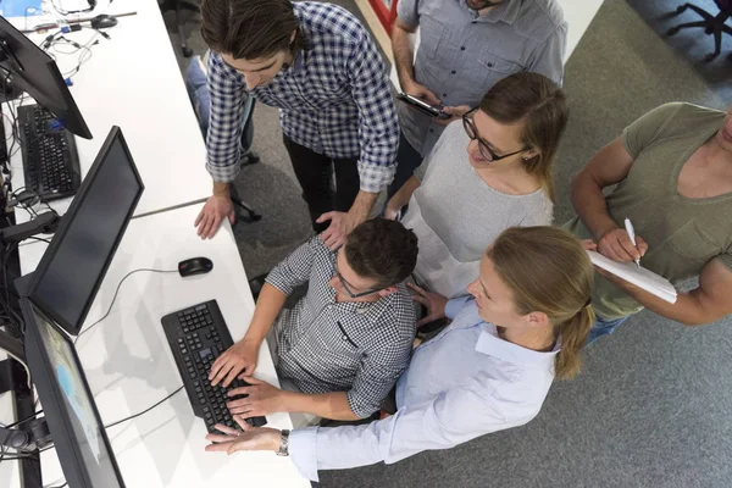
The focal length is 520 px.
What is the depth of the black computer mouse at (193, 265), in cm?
168.8
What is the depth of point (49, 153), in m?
1.880
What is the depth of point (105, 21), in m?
2.294
